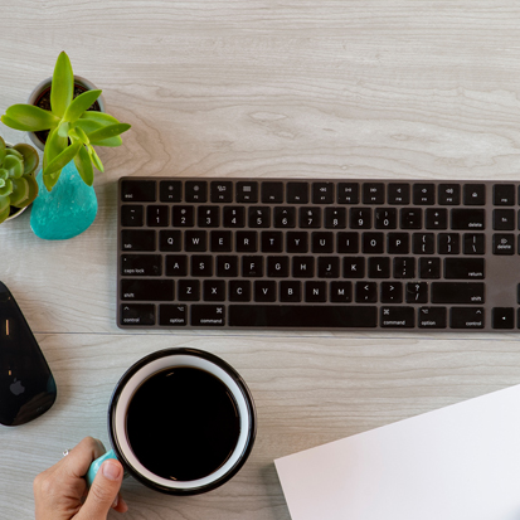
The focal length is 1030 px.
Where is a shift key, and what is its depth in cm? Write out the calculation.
Location: (147, 290)
Opposite edges: (121, 290), (173, 290)
Size in pixels = 173 - 121 = 52 px
Real size: about 3.9 cm
Distance = focal length * real size / size in pixels = 1030 * 3.9 / 52 = 77.2 cm
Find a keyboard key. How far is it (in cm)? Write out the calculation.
Location: (304, 316)
Opposite edges: (231, 316), (377, 316)
Size in pixels = 377 - 231 = 146 px
Real size: about 11.0 cm
Distance = focal length * real size / size in pixels = 1030 * 11.0 / 146 = 77.6 cm
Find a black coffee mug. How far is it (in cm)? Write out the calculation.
Location: (180, 422)
Opposite edges: (88, 470), (251, 398)
Size in pixels = sqrt((251 - 88)^2 + (470 - 398)^2) = 178 px
Real size: about 12.4 cm
Distance = focal length * real size / size in pixels = 1030 * 12.4 / 178 = 71.8 cm
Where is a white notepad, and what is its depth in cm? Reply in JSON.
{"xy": [429, 504], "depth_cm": 76.3}
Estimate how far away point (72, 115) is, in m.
0.701
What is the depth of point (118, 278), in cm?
76.8
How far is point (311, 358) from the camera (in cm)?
77.5
